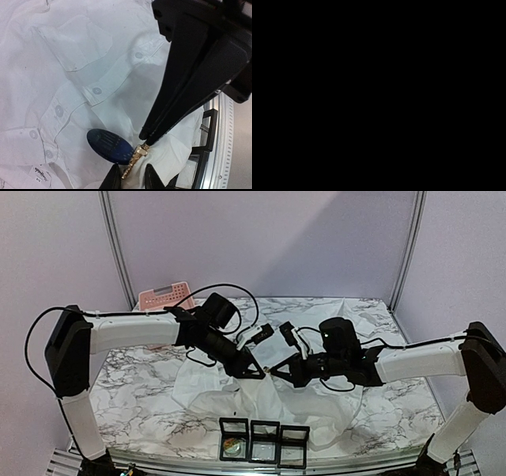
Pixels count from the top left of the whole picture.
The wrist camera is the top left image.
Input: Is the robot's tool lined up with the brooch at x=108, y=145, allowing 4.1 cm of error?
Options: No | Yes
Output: Yes
